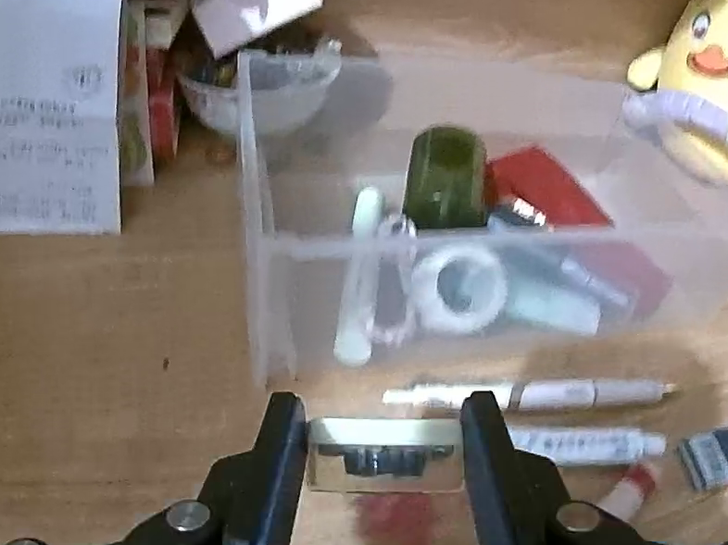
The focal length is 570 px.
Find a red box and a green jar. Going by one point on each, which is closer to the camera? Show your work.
Red box: pixel (547, 187), depth ~ 32.4 cm
Green jar: pixel (445, 179), depth ~ 28.3 cm
Comparison: 28.3 < 32.4
Closer: green jar
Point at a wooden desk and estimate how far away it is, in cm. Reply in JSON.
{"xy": [63, 364], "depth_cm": 21.5}
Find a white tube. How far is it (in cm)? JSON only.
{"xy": [362, 275], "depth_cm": 19.2}
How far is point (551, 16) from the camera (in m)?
0.428
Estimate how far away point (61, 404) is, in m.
0.200
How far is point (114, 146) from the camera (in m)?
0.251
